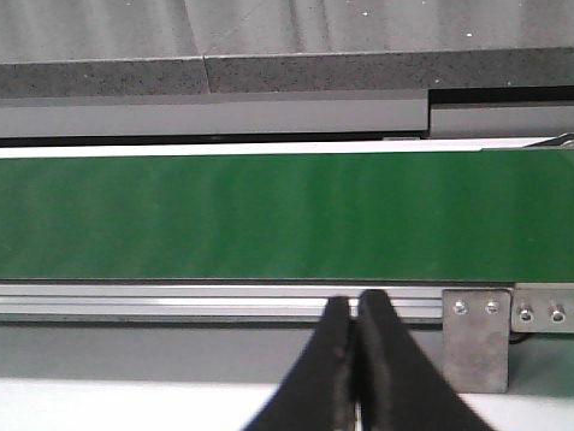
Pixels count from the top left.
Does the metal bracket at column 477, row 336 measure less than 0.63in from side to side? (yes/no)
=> No.
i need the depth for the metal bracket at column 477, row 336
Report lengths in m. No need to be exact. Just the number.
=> 0.29
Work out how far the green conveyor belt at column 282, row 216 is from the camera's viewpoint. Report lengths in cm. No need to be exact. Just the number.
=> 35
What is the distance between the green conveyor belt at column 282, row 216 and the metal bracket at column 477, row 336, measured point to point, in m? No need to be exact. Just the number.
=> 0.13
